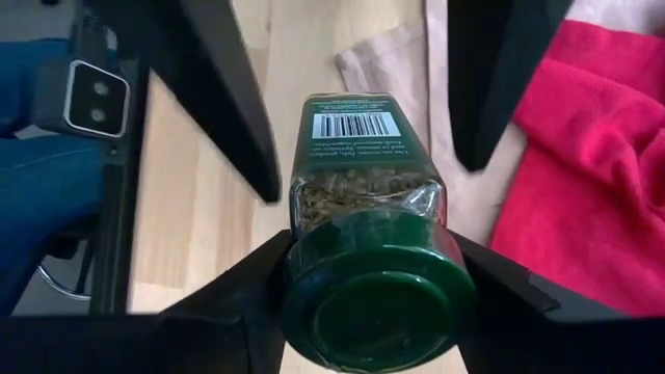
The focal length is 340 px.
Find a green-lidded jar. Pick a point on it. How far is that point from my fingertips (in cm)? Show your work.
Where the fingertips would meet: at (364, 245), depth ≈ 10.9 cm
Green-lidded jar: at (370, 208), depth ≈ 7.8 cm
Forward = object depth - fingertip depth = 7.8 - 10.9 = -3.1 cm
Right of the fingertips ≈ -0.2 cm
Down from the fingertips ≈ -1.4 cm
Straight-line distance = √(forward² + right² + down²) = √((-3.1)² + (-0.2)² + (-1.4)²) = 3.4 cm
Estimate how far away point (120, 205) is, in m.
0.26
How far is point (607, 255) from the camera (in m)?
0.18
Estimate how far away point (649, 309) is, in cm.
16.2
